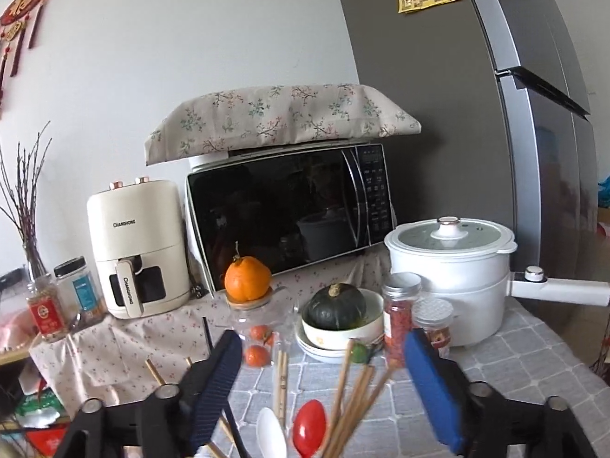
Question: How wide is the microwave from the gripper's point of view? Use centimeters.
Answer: Looks like 25.6 cm.

